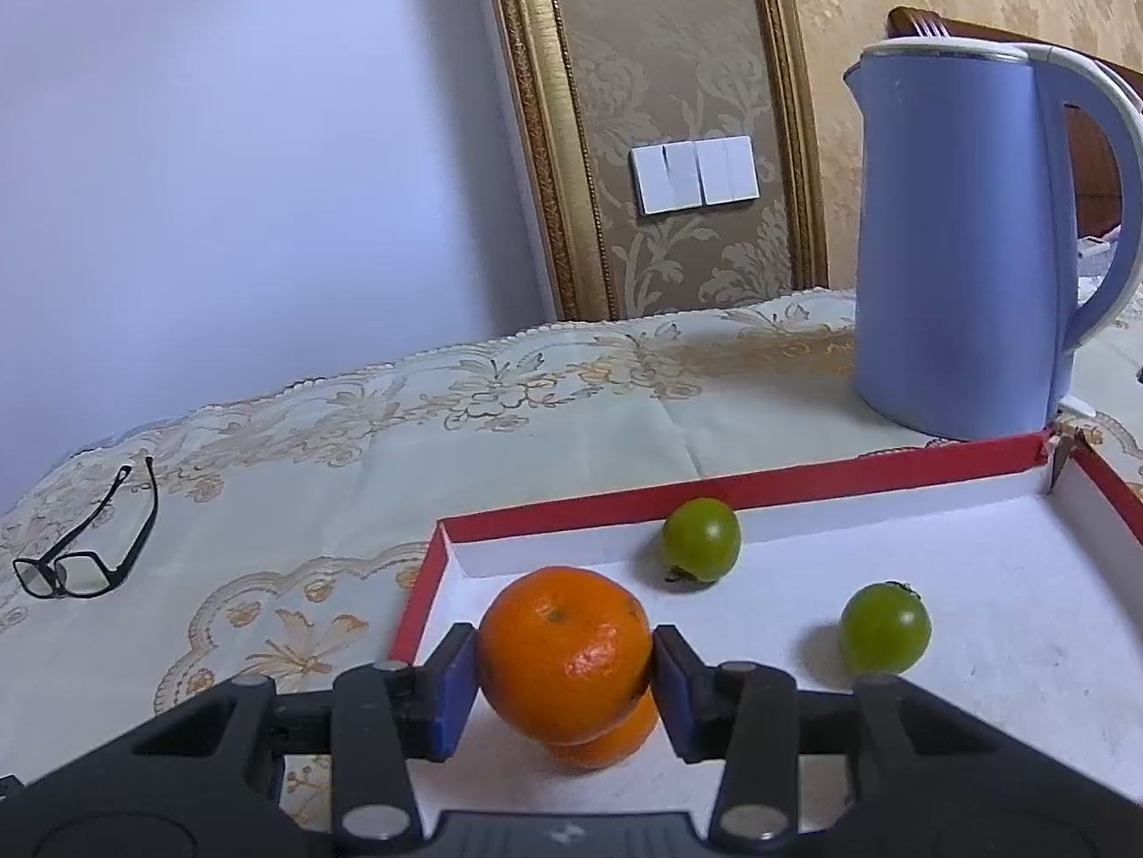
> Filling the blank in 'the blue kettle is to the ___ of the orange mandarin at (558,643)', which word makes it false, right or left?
Left.
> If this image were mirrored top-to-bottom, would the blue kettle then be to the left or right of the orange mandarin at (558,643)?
Right.
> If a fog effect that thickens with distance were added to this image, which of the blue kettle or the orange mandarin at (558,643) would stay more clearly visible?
The orange mandarin.
